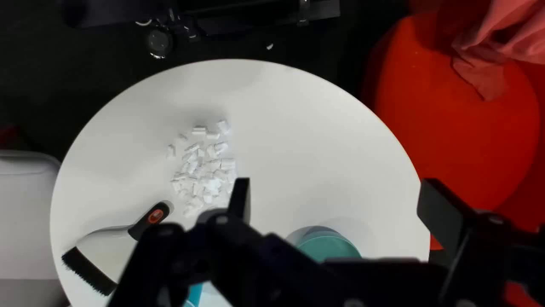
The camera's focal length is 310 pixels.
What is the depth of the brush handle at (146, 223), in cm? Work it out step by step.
Physical span ≈ 10.7 cm
Edge pixels: (132, 237), (166, 205)
Apparent span = √((166 − 132)² + (237 − 205)²) = 47 px
Distance from the camera = focal length × physical span / apparent span = 310 × 10.7 / 47 = 70.6 cm
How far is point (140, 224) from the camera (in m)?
0.707
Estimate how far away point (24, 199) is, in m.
1.042
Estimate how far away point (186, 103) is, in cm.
66.5
